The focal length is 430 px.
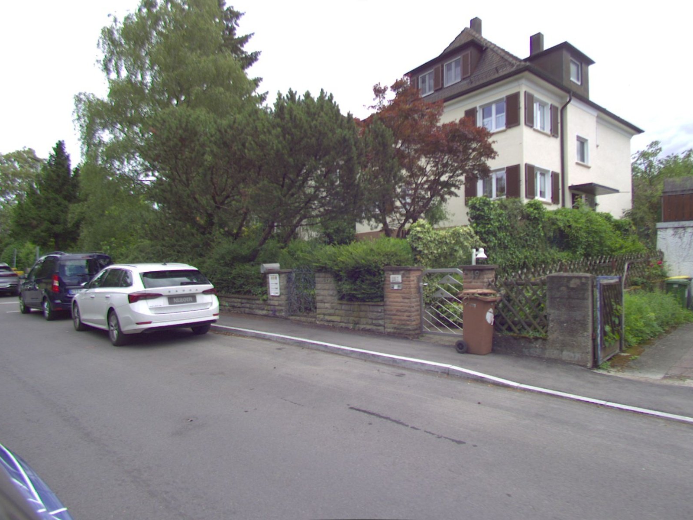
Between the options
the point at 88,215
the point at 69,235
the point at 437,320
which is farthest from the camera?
the point at 69,235

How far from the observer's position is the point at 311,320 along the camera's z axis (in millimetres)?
9546

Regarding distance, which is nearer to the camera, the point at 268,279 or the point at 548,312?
the point at 548,312

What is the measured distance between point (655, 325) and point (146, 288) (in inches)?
365

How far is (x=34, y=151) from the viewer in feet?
176

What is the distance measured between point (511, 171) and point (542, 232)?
6.03 meters

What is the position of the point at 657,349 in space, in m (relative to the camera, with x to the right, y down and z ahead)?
(5.28, 1.47, 7.11)

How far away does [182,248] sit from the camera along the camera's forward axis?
1468 centimetres

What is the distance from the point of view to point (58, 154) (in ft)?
84.1

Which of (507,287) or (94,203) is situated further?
(94,203)

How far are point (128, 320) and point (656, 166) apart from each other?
153ft

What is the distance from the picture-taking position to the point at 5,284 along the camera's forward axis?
21303mm

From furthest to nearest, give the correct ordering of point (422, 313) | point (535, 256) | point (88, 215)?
point (88, 215)
point (535, 256)
point (422, 313)

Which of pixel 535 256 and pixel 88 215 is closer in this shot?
pixel 535 256

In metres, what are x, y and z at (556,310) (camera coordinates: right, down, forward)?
(2.96, 0.68, 5.96)

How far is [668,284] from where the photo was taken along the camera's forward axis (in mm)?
11309

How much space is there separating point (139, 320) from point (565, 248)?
11.7 meters

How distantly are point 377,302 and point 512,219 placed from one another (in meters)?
4.70

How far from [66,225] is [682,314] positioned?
27.3m

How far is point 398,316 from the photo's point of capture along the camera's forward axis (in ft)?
25.8

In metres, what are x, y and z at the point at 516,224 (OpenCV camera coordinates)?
(4.28, -0.88, 10.73)

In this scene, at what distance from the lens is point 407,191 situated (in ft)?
41.9

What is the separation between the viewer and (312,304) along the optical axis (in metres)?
9.53
